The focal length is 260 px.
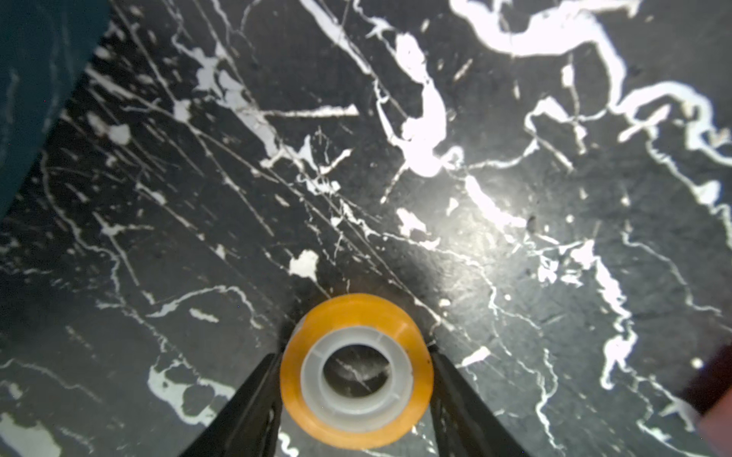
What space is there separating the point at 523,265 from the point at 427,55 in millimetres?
71

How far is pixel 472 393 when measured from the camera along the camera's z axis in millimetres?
74

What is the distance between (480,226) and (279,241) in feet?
0.224

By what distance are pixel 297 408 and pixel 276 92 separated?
0.314ft

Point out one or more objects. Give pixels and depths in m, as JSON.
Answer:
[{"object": "orange tape roll", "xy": [352, 312], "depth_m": 0.081}, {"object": "table", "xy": [159, 197], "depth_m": 0.088}]

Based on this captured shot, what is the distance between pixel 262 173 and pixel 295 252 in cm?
2.7

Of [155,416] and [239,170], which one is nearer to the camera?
[239,170]

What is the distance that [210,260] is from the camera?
3.59 inches

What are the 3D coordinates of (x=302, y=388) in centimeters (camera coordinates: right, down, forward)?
(-1.8, 5.0, 8.3)

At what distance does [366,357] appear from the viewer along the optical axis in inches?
3.78

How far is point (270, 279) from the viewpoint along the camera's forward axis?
9.2 cm

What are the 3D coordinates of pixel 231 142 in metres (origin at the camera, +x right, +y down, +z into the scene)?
(-0.041, -0.025, 0.083)

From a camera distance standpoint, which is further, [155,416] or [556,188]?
[155,416]

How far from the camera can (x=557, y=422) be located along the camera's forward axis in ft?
0.329

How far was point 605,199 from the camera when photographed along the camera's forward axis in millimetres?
83

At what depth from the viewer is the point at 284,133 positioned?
3.24 inches

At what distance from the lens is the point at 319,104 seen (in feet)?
0.264
